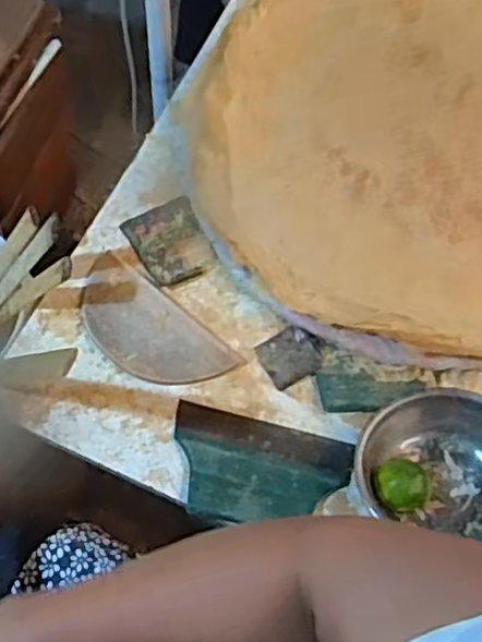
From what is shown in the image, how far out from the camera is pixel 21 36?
1306 millimetres

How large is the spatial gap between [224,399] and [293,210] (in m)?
0.25

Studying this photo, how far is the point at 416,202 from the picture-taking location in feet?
2.98

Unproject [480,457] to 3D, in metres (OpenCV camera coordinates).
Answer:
(0.247, 0.143, 0.737)

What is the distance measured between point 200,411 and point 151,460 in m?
0.08

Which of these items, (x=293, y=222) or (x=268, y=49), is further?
(x=268, y=49)

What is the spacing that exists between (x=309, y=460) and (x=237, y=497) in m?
0.10

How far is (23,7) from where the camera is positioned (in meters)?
1.30

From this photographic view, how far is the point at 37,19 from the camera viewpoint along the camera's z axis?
1322 millimetres

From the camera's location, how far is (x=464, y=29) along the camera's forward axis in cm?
103.9

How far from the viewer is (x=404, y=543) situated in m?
0.36

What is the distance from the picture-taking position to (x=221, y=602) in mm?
378

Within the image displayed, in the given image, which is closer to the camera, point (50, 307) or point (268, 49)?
point (50, 307)

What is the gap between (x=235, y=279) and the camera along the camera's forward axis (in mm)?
842

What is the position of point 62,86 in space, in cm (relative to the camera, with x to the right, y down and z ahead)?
(-36.8, -47.3, 147.3)

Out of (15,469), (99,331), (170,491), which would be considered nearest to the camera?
(170,491)

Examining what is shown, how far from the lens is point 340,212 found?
87.7 cm

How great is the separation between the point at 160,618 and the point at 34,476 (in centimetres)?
75.1

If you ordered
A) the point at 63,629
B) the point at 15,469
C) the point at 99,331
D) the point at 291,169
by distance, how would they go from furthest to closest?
the point at 15,469, the point at 291,169, the point at 99,331, the point at 63,629

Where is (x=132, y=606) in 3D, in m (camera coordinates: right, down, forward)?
(-0.063, 0.166, 0.384)

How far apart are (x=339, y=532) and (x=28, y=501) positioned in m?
0.81

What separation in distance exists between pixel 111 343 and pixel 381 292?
31.1 cm

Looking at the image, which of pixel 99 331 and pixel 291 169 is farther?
pixel 291 169
